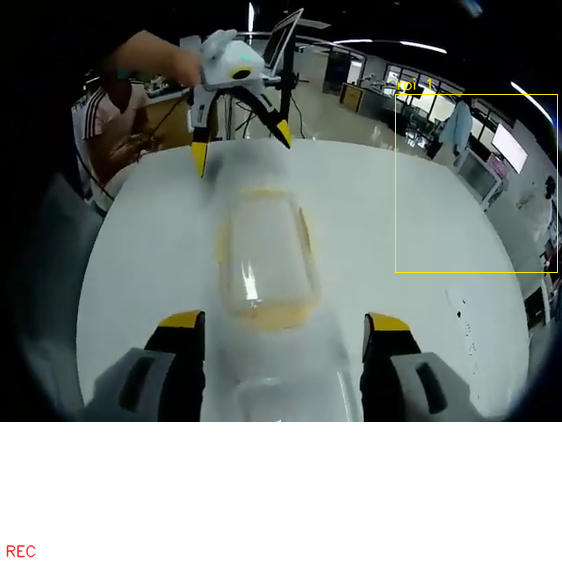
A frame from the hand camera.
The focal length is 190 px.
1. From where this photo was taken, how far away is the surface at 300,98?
361.1 centimeters.
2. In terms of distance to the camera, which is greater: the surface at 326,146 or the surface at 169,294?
The surface at 326,146.
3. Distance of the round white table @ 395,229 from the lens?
27.3 centimeters.
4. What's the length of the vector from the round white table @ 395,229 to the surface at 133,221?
43.7 centimeters.
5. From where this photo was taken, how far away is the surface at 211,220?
25.0 centimeters.
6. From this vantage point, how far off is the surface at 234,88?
21.2 centimeters.
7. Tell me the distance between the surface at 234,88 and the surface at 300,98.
440.6 centimeters.
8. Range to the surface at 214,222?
24.7 centimeters.
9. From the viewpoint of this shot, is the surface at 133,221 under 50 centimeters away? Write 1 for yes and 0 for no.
1
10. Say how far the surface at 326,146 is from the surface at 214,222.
34.4 centimeters.
